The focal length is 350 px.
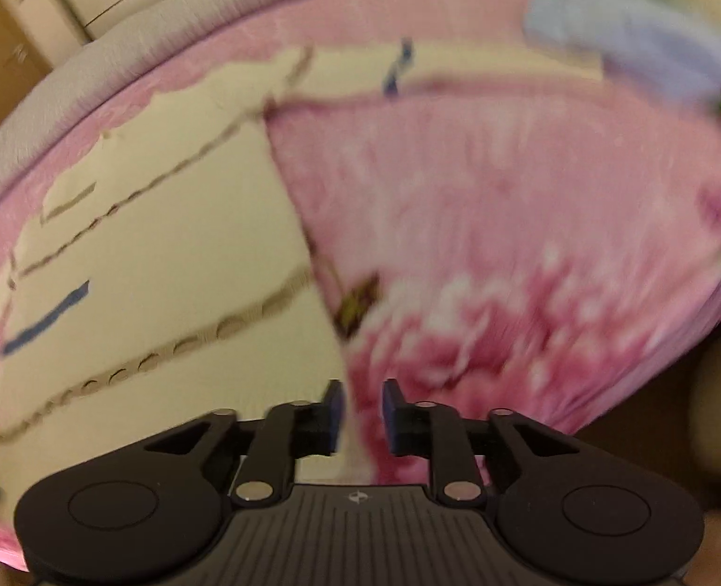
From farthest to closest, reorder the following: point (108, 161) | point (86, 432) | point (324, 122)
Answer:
point (108, 161)
point (324, 122)
point (86, 432)

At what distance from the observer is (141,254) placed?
277 mm

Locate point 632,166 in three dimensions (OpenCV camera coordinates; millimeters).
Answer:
(219, -106, 206)

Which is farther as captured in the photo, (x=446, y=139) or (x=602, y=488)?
(x=446, y=139)

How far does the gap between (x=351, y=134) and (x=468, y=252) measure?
160mm

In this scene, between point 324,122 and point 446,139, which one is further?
point 324,122

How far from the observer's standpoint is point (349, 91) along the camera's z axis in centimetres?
32.9

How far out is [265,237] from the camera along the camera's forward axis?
24.8 centimetres

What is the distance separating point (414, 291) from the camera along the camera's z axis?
0.201m

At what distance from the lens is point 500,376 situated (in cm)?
16.9

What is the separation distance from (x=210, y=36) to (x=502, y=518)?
91.2 cm

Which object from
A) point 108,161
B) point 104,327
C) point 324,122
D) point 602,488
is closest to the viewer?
point 602,488

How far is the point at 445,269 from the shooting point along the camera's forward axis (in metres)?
0.203

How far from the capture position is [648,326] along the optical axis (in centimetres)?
15.7

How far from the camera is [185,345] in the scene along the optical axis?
0.700ft

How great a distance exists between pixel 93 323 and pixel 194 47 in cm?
69.4

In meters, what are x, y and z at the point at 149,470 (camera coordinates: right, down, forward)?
(-0.043, 0.036, 0.055)

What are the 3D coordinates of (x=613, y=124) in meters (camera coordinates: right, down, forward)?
(0.229, -0.157, 0.230)

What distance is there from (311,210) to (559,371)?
197 millimetres

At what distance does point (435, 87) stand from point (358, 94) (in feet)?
0.257

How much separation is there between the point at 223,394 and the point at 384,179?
185mm

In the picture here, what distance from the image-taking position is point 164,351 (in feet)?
0.705

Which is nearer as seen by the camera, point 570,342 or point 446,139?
point 570,342
